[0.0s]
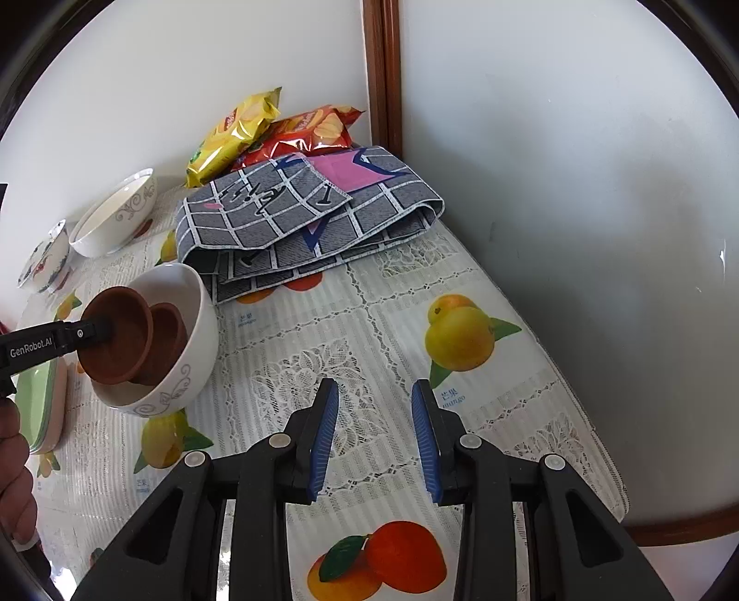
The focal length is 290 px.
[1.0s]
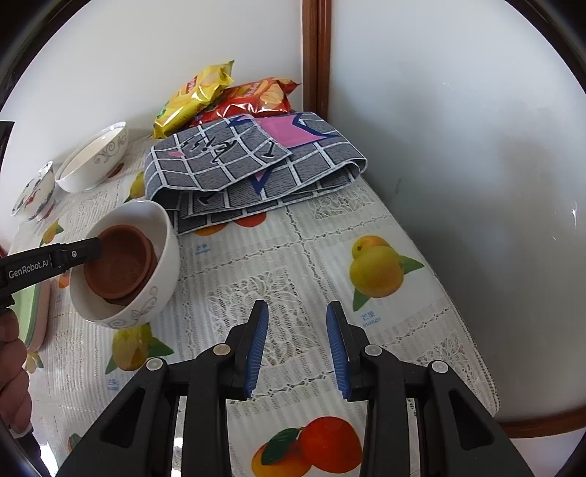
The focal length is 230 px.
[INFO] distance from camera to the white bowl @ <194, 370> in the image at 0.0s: 149 mm
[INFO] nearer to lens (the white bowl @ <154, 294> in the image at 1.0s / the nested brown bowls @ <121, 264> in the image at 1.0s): the white bowl
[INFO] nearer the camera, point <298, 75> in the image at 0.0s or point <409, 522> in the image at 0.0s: point <409, 522> in the image at 0.0s
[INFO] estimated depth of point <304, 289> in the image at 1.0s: 192 mm
